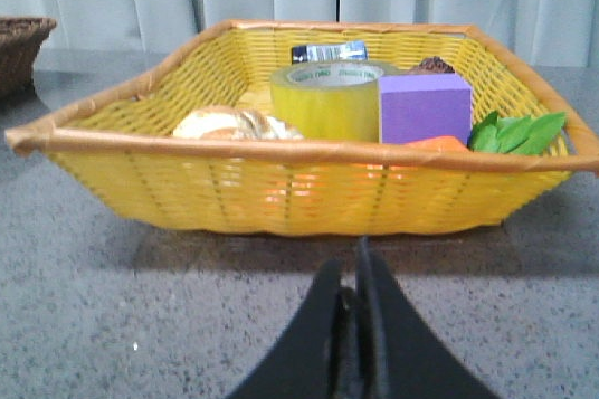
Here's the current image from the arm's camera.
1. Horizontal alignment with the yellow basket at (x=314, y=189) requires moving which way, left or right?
Left
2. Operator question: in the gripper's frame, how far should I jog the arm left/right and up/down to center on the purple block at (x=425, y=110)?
Right: 4.9 cm / down: 3.2 cm
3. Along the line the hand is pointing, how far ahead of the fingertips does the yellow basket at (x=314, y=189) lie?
14.8 cm
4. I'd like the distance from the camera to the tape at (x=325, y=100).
41.3 cm
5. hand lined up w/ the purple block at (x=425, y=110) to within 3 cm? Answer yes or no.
No
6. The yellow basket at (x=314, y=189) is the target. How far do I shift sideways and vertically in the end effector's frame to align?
Left: 1.8 cm / down: 4.3 cm
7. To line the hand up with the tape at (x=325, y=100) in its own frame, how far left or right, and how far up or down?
Left: 1.8 cm / down: 3.9 cm
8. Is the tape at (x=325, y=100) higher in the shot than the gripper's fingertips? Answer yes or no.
Yes
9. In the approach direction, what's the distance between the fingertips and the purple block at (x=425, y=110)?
25.0 cm
